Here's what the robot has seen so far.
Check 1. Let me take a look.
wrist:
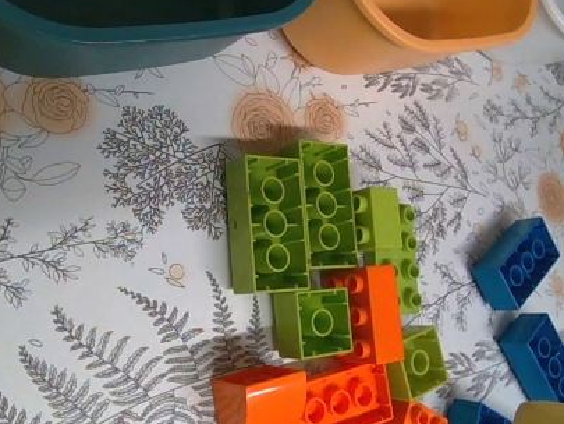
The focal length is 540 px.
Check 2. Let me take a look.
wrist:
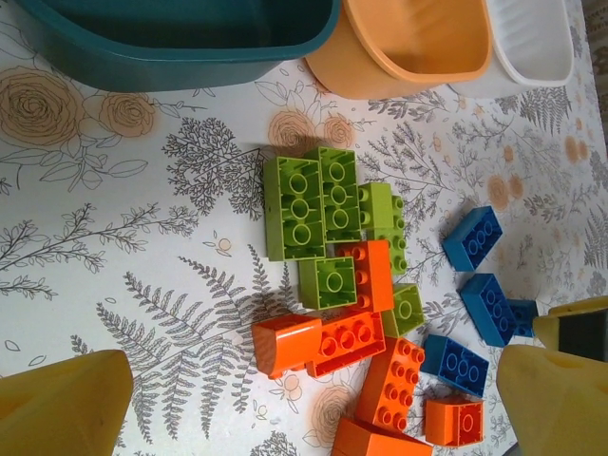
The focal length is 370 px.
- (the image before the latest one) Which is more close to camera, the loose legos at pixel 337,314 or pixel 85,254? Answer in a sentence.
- Depth-wise, of the loose legos at pixel 337,314 and pixel 85,254, the nearer is pixel 85,254.
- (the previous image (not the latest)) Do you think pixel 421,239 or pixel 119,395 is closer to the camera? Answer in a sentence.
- Between pixel 421,239 and pixel 119,395, the one more in the foreground is pixel 119,395.
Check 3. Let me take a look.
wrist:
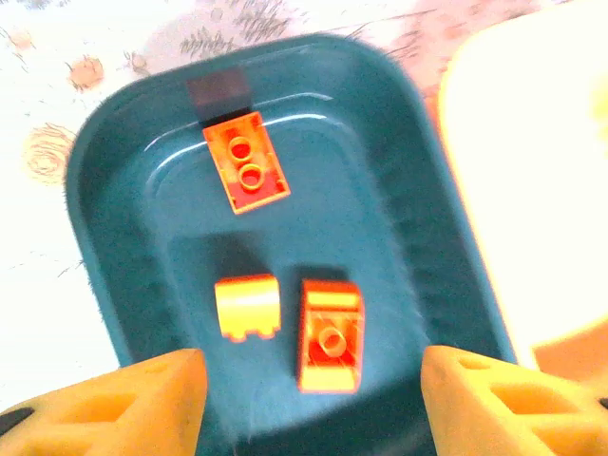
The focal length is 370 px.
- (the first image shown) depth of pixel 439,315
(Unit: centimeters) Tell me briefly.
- The distance from the camera to pixel 439,315 is 34.0 centimetres.
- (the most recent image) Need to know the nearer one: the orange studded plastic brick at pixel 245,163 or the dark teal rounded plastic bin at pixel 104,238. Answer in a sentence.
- Between the orange studded plastic brick at pixel 245,163 and the dark teal rounded plastic bin at pixel 104,238, the one more in the foreground is the dark teal rounded plastic bin.
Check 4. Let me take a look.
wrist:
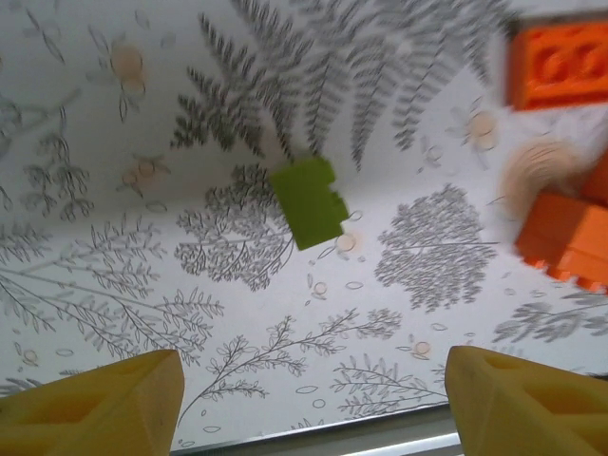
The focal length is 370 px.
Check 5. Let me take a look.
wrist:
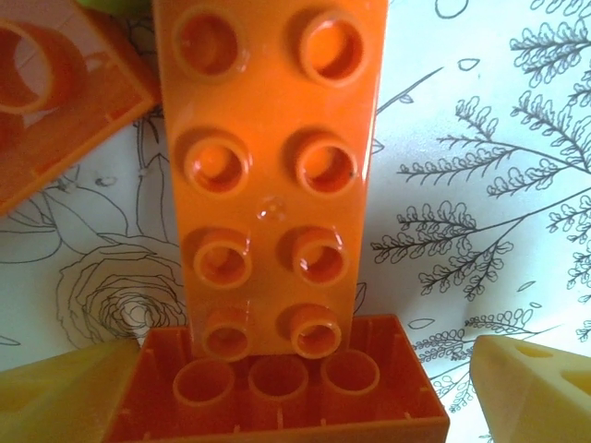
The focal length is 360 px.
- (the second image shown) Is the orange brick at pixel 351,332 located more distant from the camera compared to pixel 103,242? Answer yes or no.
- yes
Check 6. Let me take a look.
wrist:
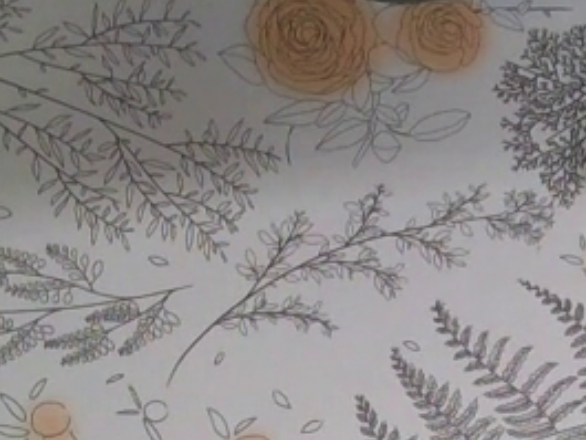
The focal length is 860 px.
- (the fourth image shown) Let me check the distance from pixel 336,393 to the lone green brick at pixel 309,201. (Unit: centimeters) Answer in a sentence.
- The Euclidean distance from pixel 336,393 to the lone green brick at pixel 309,201 measures 11.4 centimetres.
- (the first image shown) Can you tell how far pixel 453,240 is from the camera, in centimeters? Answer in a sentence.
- By my estimate, pixel 453,240 is 35.8 centimetres from the camera.
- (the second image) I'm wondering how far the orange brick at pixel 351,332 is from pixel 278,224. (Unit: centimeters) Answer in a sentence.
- Measured point to point, pixel 278,224 and the orange brick at pixel 351,332 are 9.4 centimetres apart.
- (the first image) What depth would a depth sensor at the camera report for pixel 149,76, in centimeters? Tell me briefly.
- The distance between the lens and pixel 149,76 is 25.4 centimetres.
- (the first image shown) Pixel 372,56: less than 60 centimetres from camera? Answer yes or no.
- yes
